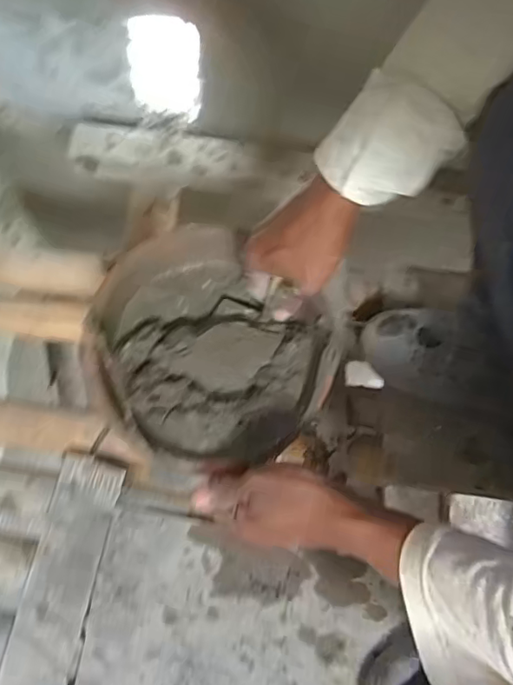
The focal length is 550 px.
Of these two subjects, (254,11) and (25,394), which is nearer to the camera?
(254,11)

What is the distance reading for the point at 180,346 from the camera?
1.783 feet

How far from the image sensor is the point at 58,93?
85.5 cm

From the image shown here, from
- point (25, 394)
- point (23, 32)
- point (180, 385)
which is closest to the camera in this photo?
point (180, 385)

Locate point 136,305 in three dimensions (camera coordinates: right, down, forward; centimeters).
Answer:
(-13.2, -3.9, 58.7)

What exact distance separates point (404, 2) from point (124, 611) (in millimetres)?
772

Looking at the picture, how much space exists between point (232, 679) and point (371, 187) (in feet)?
1.68

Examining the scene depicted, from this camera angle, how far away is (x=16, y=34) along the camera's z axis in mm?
750

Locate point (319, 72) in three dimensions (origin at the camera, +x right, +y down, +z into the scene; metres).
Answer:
(0.084, -0.371, 0.774)

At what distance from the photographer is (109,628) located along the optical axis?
574 millimetres

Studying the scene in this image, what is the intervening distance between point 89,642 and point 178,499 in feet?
0.57

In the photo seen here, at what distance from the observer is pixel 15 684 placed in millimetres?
548

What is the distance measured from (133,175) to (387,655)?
0.69 metres

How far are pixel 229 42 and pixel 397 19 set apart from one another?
215 mm

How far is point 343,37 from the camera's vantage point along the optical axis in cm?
73.0

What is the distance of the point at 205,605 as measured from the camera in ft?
1.96

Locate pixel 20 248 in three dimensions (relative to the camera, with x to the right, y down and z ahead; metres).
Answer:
(-0.484, -0.191, 1.089)

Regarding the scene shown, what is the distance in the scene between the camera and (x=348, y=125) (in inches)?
16.36

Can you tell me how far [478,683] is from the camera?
1.155ft

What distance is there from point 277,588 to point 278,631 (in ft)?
0.14

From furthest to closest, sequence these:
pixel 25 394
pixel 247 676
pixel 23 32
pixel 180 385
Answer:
pixel 25 394 > pixel 23 32 > pixel 247 676 > pixel 180 385

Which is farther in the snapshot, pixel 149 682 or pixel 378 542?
pixel 149 682
